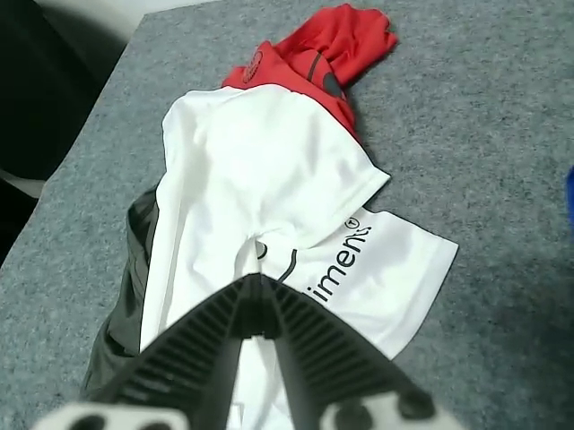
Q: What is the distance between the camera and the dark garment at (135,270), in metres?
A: 0.335 m.
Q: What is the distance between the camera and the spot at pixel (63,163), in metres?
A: 0.501 m.
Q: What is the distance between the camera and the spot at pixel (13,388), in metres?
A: 0.365 m.
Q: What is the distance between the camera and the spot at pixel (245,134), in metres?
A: 0.337 m.
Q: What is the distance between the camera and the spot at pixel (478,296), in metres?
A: 0.270 m.
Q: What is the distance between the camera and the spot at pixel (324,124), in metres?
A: 0.332 m.
